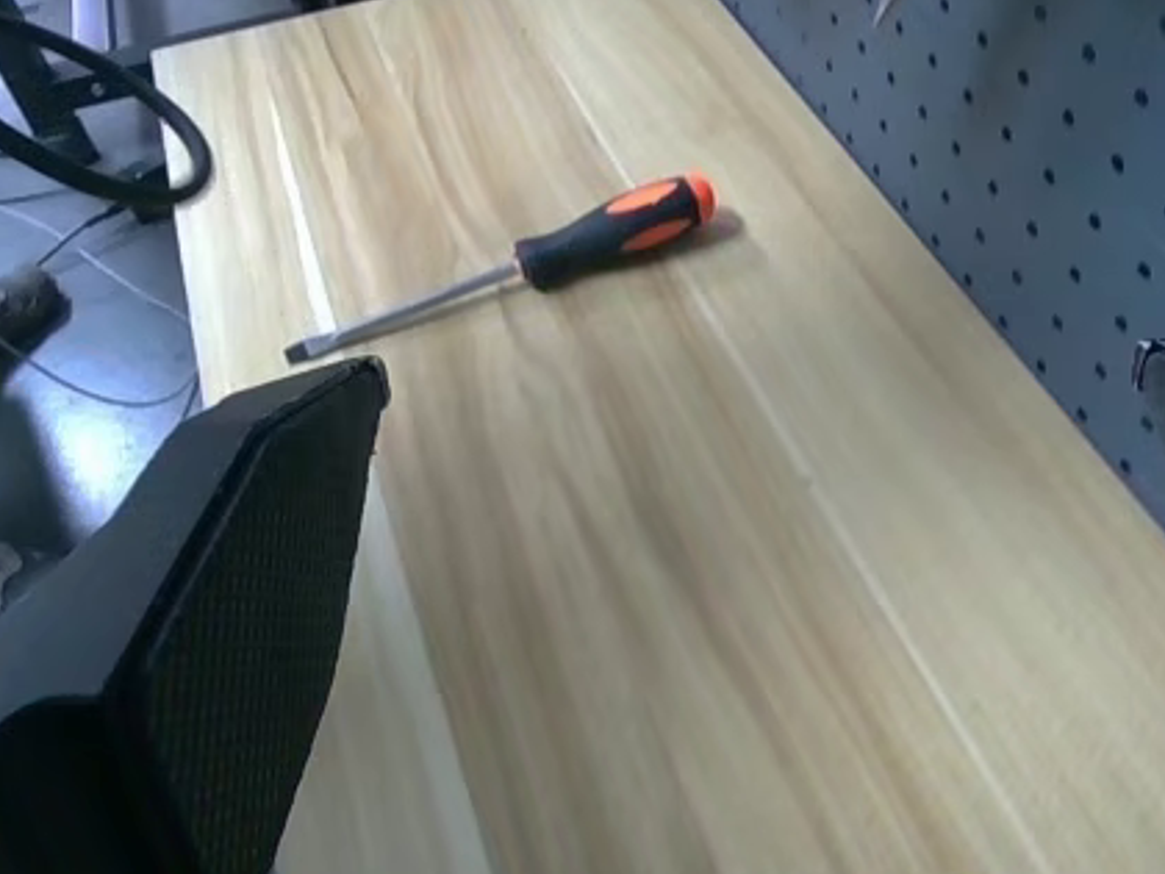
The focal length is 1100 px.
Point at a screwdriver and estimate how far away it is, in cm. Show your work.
Location: (644, 217)
Edges: (294, 363), (712, 191)
Size in the image = √((712 - 294)² + (363 - 191)²) = 452 px
Actual size ≈ 18.1 cm
Distance = focal length × actual size / size in the image = 1100 × 18.1 / 452 = 44.0 cm
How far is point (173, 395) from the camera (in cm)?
130.1
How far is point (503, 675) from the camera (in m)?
0.338
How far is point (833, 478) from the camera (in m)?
0.380
